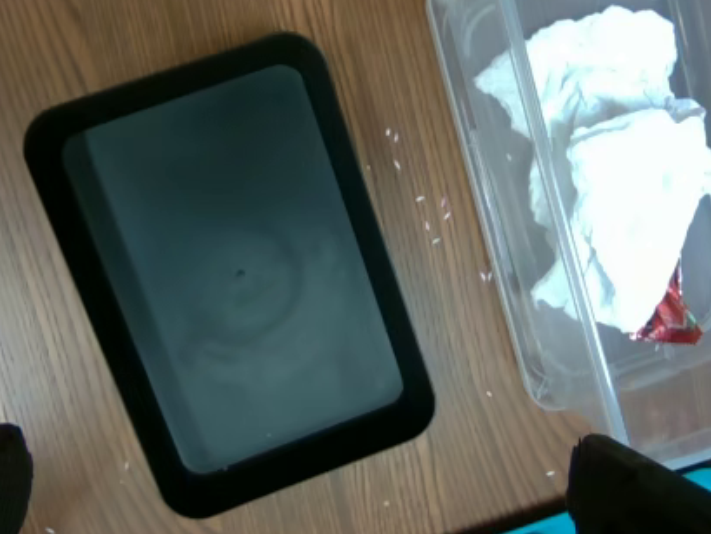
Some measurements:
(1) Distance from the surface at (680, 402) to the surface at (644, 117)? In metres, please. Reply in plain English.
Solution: ~0.236 m
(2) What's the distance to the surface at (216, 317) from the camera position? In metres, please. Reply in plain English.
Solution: 0.382 m or so.
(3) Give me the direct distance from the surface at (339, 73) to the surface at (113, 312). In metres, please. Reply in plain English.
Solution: They're about 0.222 m apart.
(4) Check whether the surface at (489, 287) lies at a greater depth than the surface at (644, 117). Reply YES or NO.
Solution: YES
